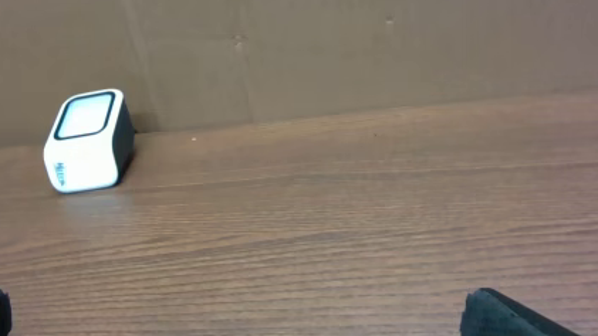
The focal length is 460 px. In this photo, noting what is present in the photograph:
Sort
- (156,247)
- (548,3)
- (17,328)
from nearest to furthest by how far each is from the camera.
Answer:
(17,328) < (156,247) < (548,3)

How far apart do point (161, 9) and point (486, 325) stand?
0.59 metres

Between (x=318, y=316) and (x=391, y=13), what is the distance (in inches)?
15.22

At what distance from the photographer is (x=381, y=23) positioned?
574mm

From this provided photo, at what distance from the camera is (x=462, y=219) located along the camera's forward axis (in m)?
0.41

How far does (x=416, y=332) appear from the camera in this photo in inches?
12.42

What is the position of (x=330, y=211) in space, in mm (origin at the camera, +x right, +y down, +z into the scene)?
(28, 41, 445)

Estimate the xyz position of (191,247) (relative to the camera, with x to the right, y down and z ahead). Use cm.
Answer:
(-10.1, 7.4, 42.3)

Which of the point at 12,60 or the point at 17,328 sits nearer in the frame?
the point at 17,328

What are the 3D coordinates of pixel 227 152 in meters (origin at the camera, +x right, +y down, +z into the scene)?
(-0.092, -0.020, 0.587)

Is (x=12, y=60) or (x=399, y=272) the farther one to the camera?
(x=12, y=60)

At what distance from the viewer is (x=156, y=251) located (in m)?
0.42

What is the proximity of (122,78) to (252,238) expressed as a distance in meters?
0.37

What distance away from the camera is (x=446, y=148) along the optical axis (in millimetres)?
517

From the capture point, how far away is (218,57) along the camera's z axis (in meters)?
0.62

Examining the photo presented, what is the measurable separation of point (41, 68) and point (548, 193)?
672 millimetres

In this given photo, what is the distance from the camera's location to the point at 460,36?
1.881 ft

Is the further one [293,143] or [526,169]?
[293,143]

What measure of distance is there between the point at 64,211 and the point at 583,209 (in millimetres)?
514

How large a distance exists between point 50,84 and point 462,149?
1.933ft

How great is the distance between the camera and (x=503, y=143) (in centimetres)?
50.9

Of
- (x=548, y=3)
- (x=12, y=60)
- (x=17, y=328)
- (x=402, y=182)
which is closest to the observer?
(x=17, y=328)

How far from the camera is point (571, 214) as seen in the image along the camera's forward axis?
0.40m
